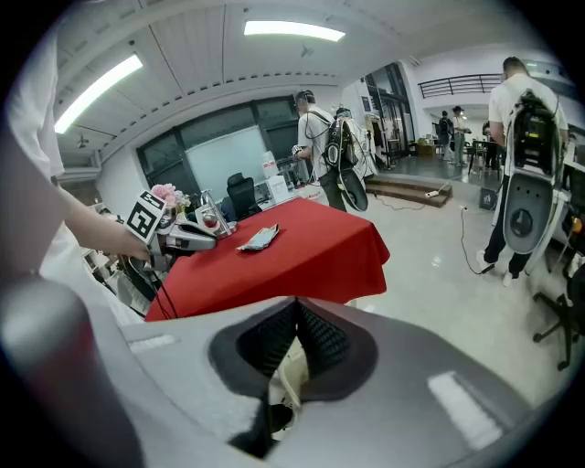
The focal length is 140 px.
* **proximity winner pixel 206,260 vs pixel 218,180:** pixel 206,260
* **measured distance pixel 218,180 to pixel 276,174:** 1.22 metres
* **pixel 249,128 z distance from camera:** 2.48 metres
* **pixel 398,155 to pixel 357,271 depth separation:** 3.22 metres
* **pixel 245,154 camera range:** 2.61 metres
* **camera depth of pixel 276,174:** 2.49 metres
